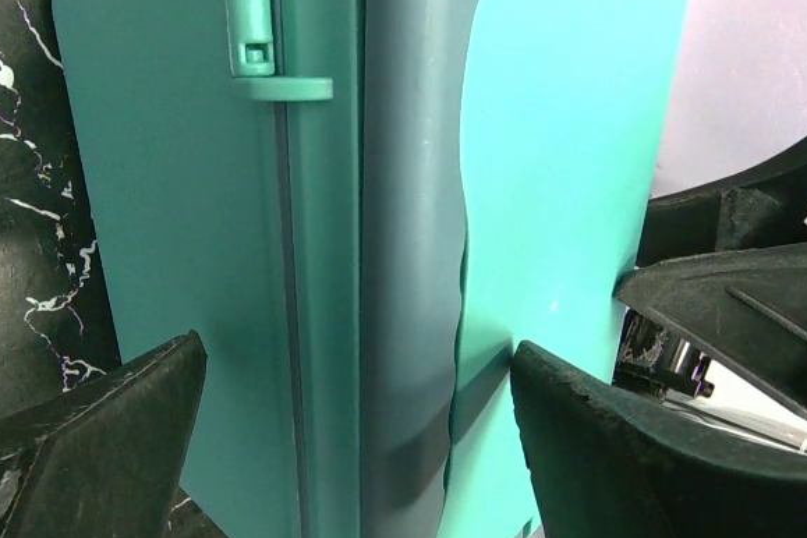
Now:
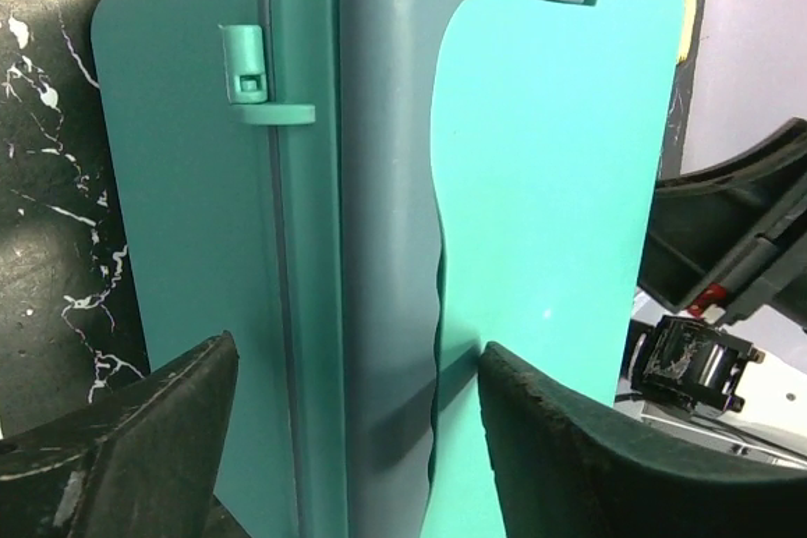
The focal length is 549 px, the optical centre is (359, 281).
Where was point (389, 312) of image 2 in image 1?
[413, 311]
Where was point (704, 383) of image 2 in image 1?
[674, 370]
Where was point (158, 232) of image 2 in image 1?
[134, 225]
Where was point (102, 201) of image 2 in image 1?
[67, 192]
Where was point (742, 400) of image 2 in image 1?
[711, 385]
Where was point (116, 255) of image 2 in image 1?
[83, 252]
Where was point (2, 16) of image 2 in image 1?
out of view
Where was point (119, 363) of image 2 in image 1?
[89, 368]
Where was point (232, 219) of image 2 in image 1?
[226, 210]
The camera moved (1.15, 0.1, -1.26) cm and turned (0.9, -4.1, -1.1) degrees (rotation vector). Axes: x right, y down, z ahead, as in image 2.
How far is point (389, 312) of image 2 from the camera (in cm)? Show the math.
Match in image 1: (413, 311)
Lens distortion: small
Corrected for the turn = (413, 311) rotated by (-0.9, 4.1, 1.1) degrees = (452, 321)
Shift in x = 452 - 389 = 63 px
Pixels from centre = 452 - 359 = 93 px
Depth = (focal length × move right - pixels from centre × move ahead) / shift = (549 × 1.15 - 93 × (-1.26)) / 63 = (631.35 - (-117.18)) / 63 = 748.53 / 63 = 11.9 cm
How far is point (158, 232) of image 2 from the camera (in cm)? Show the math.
Match in image 1: (134, 225)
Lens distortion: small
Corrected for the turn = (134, 225) rotated by (-0.9, 4.1, 1.1) degrees = (180, 231)
Shift in x = 180 - 158 = 22 px
Pixels from centre = 180 - 359 = -179 px
Depth = (focal length × move right - pixels from centre × move ahead) / shift = (549 × 1.15 - (-179) × (-1.26)) / 22 = (631.35 - 225.54) / 22 = 405.81 / 22 = 18.4 cm
